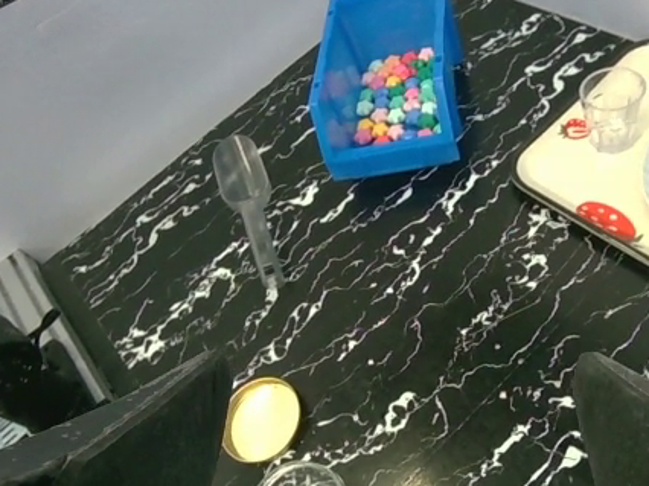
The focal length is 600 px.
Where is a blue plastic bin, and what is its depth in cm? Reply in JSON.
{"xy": [399, 15], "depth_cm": 77.1}
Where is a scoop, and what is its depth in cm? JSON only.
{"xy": [238, 165], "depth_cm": 74.0}
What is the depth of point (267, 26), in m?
0.92
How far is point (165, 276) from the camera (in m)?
0.74
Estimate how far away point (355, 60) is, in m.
0.79
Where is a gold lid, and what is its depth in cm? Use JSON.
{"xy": [265, 407], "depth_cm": 59.9}
